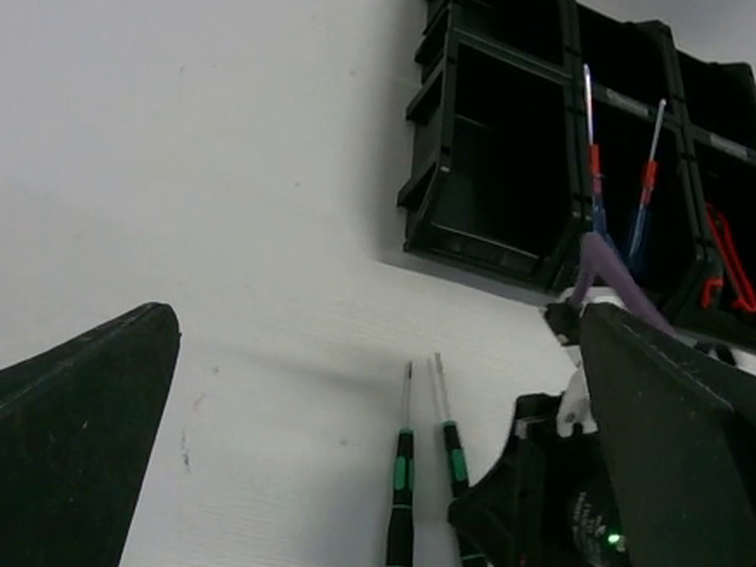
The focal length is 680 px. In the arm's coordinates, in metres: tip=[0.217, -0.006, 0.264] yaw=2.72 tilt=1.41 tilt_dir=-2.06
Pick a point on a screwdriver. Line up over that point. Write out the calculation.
Screwdriver: pixel (401, 529)
Where the gripper would land: (189, 500)
Gap right in the picture ≈ 0.124 m
Gap up in the picture ≈ -0.010 m
Picture right, in the arm's axes = (cos(yaw), sin(yaw)) = (cos(2.72), sin(2.72)) = (-0.912, 0.409)
Picture up, in the arm's axes = (-sin(yaw), cos(yaw)) = (-0.409, -0.912)
Move = gap right × picture right + gap up × picture up = 0.124 × (-0.912, 0.409) + (-0.010) × (-0.409, -0.912) = (-0.109, 0.060) m
Target = tip + move = (0.217, -0.006) + (-0.109, 0.060) = (0.108, 0.054) m
Distance to move = √((-0.109)² + 0.060²) = 0.124 m
Already lined up (within 0.02 m)? 0.124 ≥ 0.02, so no
